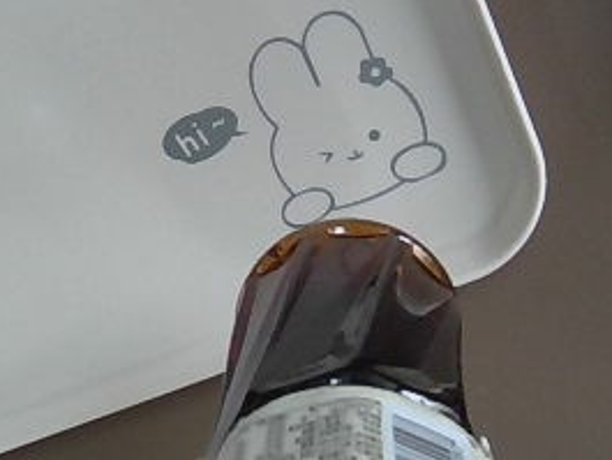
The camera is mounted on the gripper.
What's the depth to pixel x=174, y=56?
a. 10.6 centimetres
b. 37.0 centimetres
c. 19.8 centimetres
b.
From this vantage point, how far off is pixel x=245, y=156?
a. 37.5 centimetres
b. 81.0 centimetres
a.
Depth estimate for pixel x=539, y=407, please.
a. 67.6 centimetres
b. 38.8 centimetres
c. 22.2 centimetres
b.
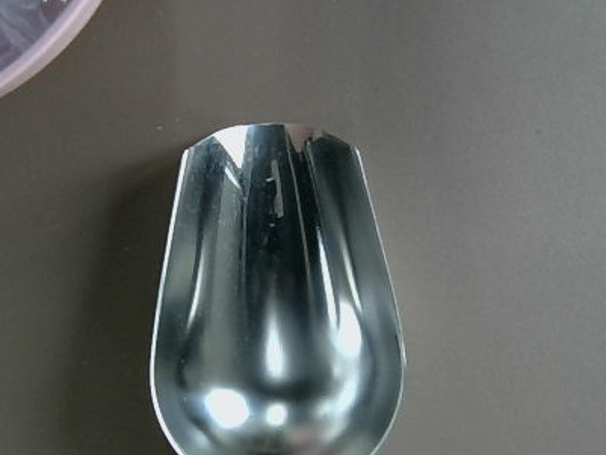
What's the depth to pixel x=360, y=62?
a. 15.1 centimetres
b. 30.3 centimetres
b.
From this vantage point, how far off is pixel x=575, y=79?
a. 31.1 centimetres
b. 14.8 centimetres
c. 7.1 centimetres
a.
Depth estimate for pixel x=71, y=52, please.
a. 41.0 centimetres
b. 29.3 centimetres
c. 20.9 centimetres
b.
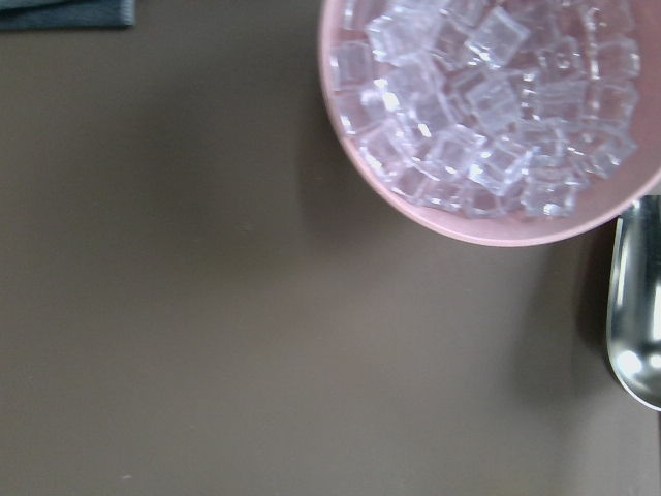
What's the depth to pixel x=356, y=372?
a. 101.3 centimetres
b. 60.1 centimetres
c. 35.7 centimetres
c.
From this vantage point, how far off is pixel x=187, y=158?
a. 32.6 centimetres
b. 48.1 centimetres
a.
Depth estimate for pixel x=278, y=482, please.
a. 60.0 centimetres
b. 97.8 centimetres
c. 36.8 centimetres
c.
